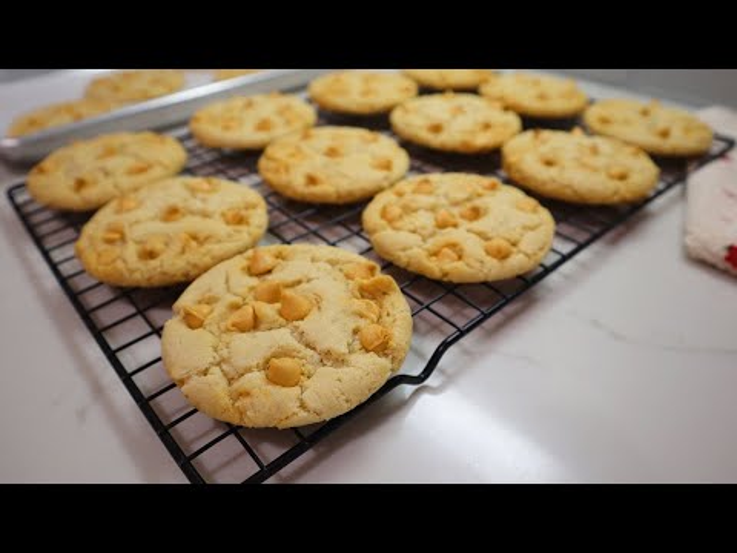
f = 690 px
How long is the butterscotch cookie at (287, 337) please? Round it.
~3 inches
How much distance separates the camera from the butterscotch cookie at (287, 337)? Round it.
~9 inches
